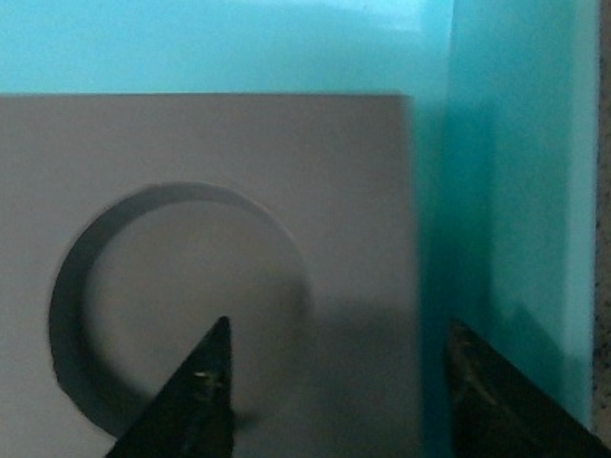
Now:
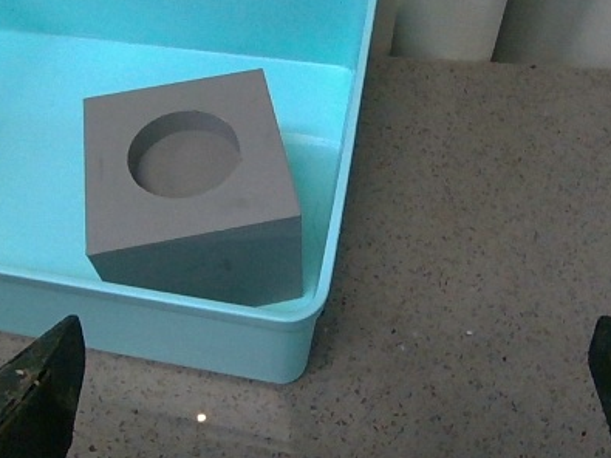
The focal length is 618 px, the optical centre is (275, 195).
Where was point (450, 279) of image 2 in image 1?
out of view
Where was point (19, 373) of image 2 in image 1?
on the gripper
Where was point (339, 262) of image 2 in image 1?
hidden
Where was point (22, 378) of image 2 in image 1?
on the gripper
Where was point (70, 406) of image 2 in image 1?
on the gripper
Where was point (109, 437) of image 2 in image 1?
out of view
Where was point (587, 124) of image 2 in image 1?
out of view
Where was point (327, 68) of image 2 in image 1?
out of view
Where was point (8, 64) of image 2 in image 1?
out of view
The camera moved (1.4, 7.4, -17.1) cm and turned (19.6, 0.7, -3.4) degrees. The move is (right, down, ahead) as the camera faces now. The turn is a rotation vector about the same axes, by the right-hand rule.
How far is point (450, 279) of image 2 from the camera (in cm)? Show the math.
Match in image 1: out of view, so can't triangulate
Depth ~ 32.3 cm
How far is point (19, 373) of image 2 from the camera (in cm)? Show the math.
Match in image 1: it moves with the camera, so can't triangulate
Depth ~ 8.2 cm
